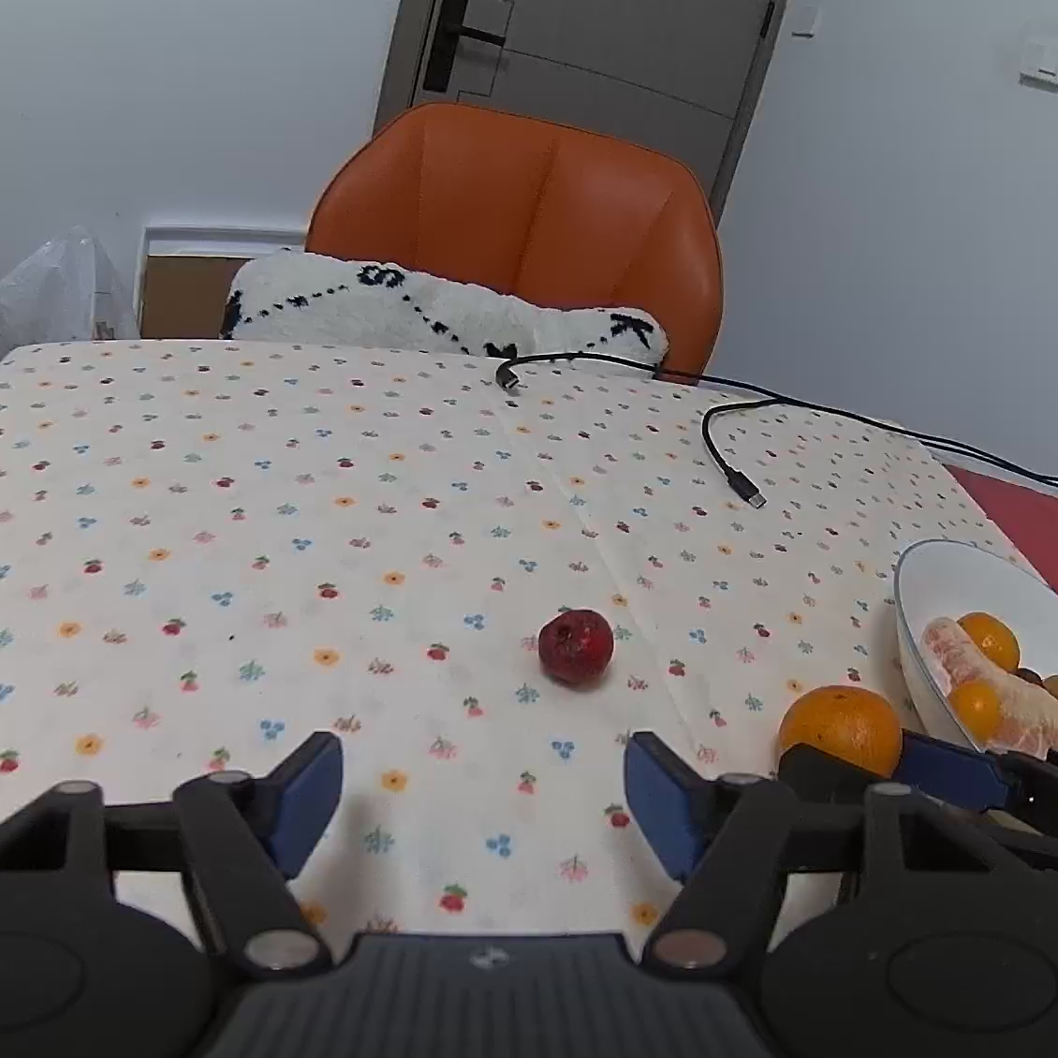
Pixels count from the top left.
Determine whether the small dark red fruit at x=575, y=646 is narrower than 5 cm. (yes/no)
Answer:
Yes
Straight-line distance, the small dark red fruit at x=575, y=646 to the plate at x=949, y=578 in cm? Round it.
Answer:
22 cm
Given the plate and the small dark red fruit at x=575, y=646, return the one closer to the camera.
Answer:
The small dark red fruit
